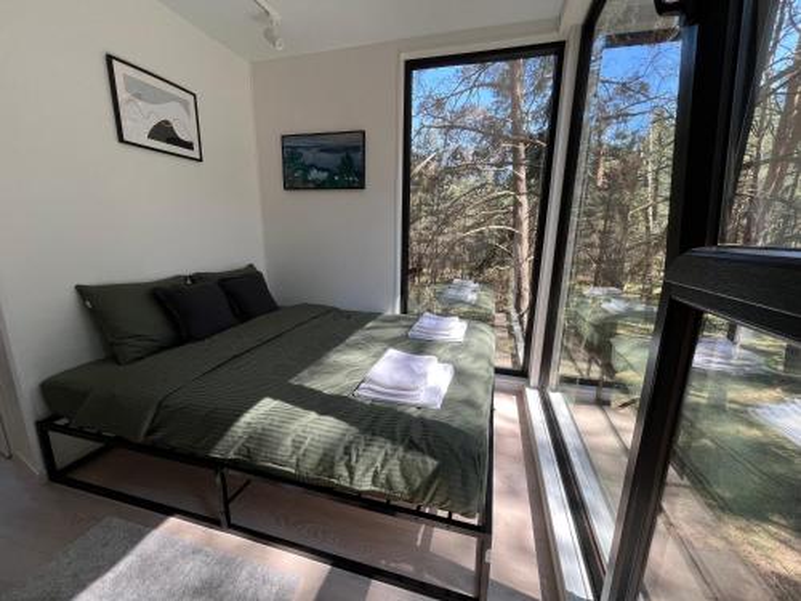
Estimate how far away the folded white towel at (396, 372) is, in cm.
160.4
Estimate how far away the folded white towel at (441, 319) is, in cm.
234.8
